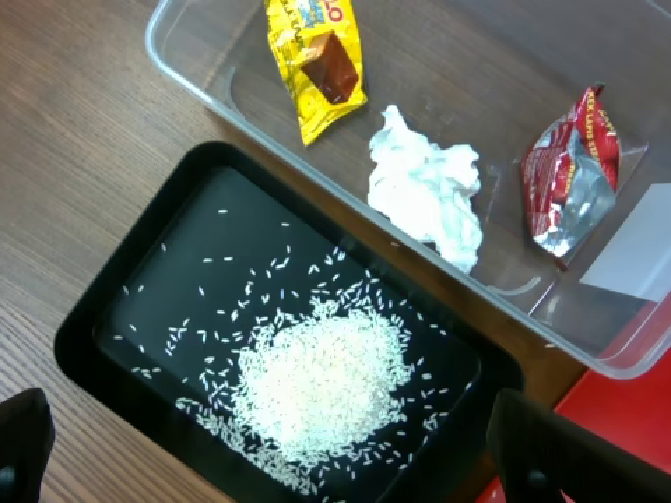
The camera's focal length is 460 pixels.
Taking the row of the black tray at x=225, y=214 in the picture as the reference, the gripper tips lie below it.
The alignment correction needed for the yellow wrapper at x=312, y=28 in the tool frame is 2.2 cm right and 7.4 cm up.
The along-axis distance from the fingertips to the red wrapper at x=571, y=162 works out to 20.3 cm.
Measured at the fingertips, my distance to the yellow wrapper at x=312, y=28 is 24.5 cm.
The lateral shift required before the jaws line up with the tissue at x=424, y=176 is 9.7 cm right.
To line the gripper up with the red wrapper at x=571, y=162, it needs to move 18.3 cm right.
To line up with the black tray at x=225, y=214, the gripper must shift left.
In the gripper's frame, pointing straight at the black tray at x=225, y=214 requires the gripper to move down.
